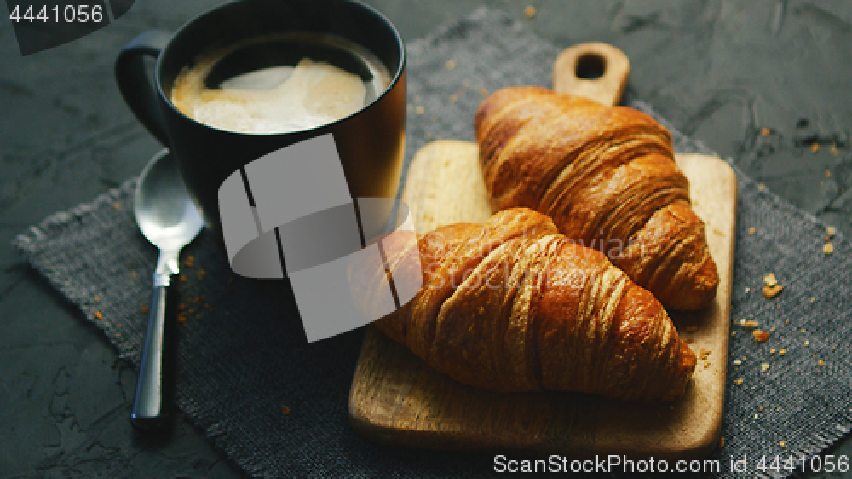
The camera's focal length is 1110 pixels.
> Less than 10 inches between the lens and the surface at [518, 63]? Yes or no?
no
> The coffee with foam near [280, 86] closer than 30 inches to the lens? Yes or no?
yes
> The metal spoon near [167, 236] is how far from the surface at [195, 94] (inches)? Roughly is fine. Just the number.
3
